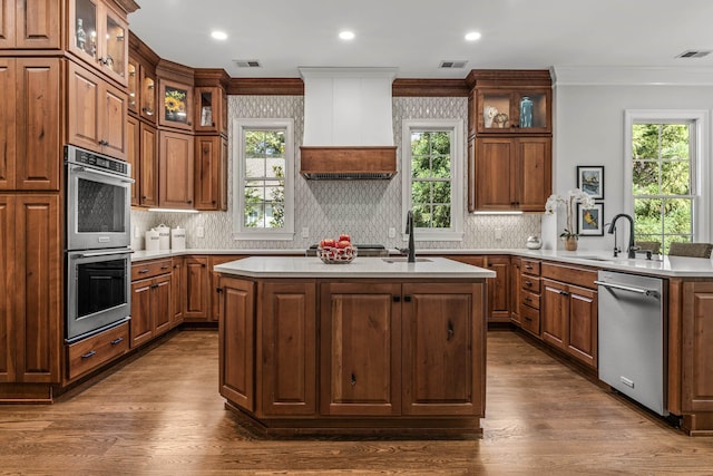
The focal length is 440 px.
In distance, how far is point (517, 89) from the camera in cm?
525

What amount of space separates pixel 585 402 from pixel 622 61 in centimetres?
391

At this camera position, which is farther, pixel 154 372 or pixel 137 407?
pixel 154 372

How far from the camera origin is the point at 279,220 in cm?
566

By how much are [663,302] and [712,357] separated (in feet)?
1.24

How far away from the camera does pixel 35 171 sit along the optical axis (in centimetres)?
282

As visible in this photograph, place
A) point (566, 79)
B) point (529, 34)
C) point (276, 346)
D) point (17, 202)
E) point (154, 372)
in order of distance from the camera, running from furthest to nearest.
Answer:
point (566, 79) > point (529, 34) > point (154, 372) > point (17, 202) > point (276, 346)

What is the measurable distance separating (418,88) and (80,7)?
12.0 ft

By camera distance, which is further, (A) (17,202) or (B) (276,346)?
(A) (17,202)

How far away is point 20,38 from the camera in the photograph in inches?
111

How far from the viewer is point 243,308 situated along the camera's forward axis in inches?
96.8

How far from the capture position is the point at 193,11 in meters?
3.80

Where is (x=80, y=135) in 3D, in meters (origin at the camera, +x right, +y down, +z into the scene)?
(-1.89, -0.70, 3.01)

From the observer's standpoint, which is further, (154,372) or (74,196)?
(154,372)

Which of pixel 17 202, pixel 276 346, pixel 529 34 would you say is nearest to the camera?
pixel 276 346

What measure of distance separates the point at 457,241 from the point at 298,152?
7.64ft

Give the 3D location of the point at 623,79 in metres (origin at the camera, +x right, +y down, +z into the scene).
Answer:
(3.08, -1.83, 5.08)

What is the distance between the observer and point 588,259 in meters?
3.52

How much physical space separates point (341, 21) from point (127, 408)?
3.52 metres

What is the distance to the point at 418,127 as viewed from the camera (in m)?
5.59

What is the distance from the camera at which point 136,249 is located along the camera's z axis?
16.3ft

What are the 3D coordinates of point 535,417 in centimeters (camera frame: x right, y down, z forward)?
(109, 109, 268)

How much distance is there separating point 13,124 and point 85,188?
551 millimetres
